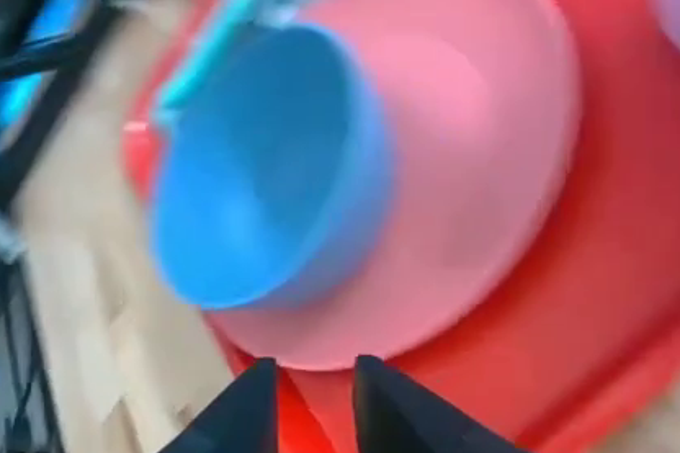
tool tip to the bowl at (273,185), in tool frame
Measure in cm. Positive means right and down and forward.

[-0.5, 0.0, 22.9]

